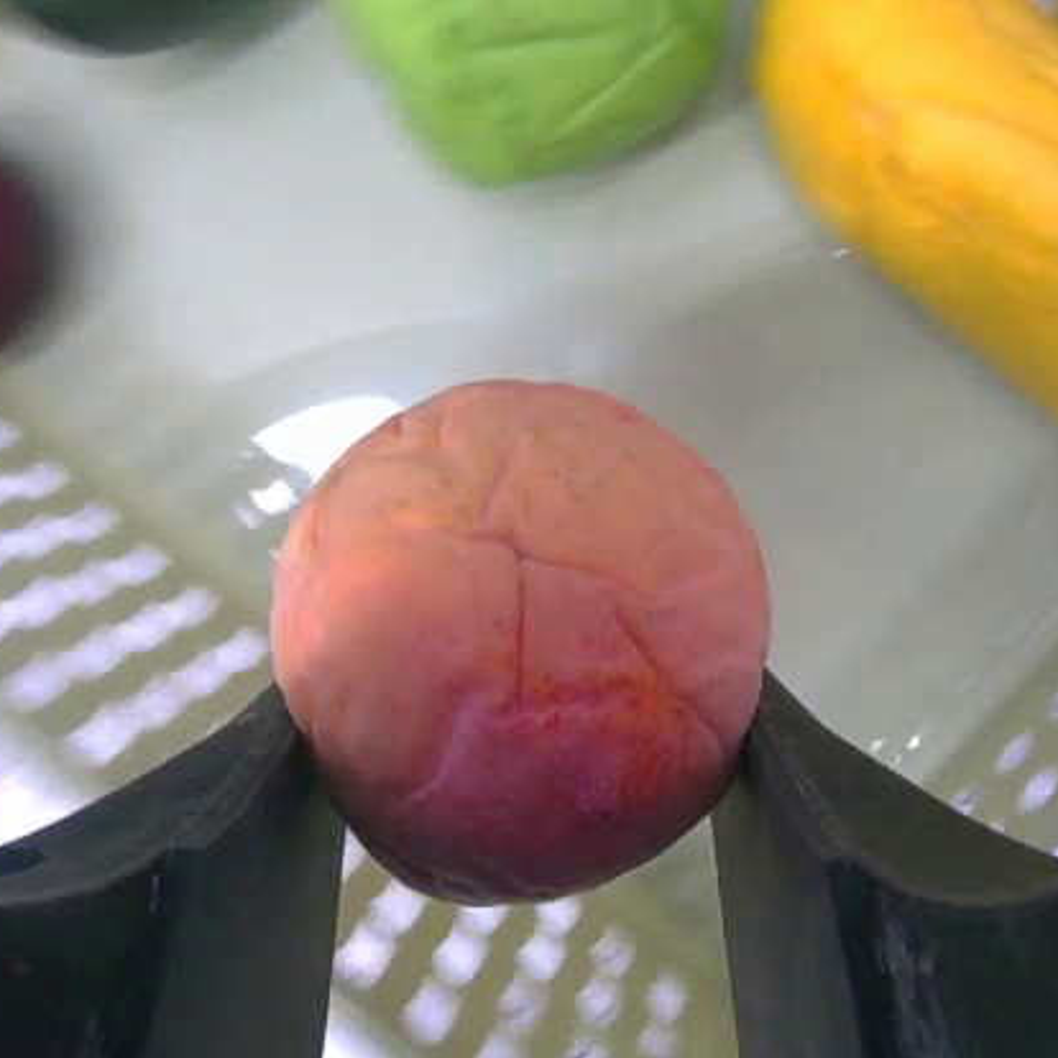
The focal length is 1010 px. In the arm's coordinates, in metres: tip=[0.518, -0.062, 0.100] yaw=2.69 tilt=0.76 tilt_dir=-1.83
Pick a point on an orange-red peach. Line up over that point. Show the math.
Orange-red peach: pixel (520, 624)
Spot straight below the gripper: (540, 667)
Gap right in the picture: about 0.009 m
Gap up in the picture: about 0.018 m
Picture right, in the arm's axes = (cos(yaw), sin(yaw)) = (cos(2.69), sin(2.69)) = (-0.900, 0.436)
Picture up, in the arm's axes = (-sin(yaw), cos(yaw)) = (-0.436, -0.900)
Move = gap right * picture right + gap up * picture up = 0.009 * (-0.900, 0.436) + 0.018 * (-0.436, -0.900) = (-0.016, -0.012) m
New position = tip + move = (0.518, -0.062) + (-0.016, -0.012) = (0.502, -0.074) m
Length of the move = sqrt((-0.016)^2 + (-0.012)^2) = 0.02000 m
Lined up before moving (within 0.02 m)? 0.02000 >= 0.02, so no
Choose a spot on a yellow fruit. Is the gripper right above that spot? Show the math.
Yellow fruit: pixel (1054, 208)
Spot straight below the gripper: (540, 667)
Gap right in the picture: about 0.076 m
Gap up in the picture: about 0.068 m
Picture right, in the arm's axes = (cos(yaw), sin(yaw)) = (cos(2.69), sin(2.69)) = (-0.900, 0.436)
Picture up, in the arm's axes = (-sin(yaw), cos(yaw)) = (-0.436, -0.900)
Move = gap right * picture right + gap up * picture up = 0.076 * (-0.900, 0.436) + 0.068 * (-0.436, -0.900) = (-0.098, -0.028) m
New position = tip + move = (0.518, -0.062) + (-0.098, -0.028) = (0.420, -0.090) m
Length of the move = sqrt((-0.098)^2 + (-0.028)^2) = 0.102 m
Lined up (within 0.02 m)? 0.102 >= 0.02, so no
